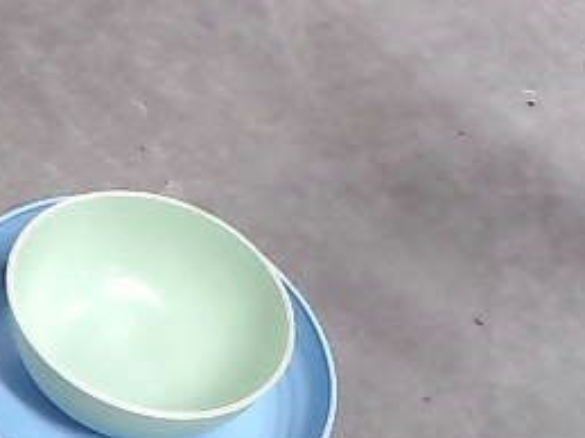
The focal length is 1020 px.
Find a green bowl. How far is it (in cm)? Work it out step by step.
Position in the image: (152, 314)
Endpoints: (14, 316), (292, 316)
Apparent size = 292 - 14 = 278 px
Actual size: about 13.2 cm
Distance from the camera = focal length * actual size / apparent size = 1020 * 13.2 / 278 = 48.4 cm
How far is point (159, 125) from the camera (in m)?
0.636
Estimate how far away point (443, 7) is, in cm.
82.2
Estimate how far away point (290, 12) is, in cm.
75.8
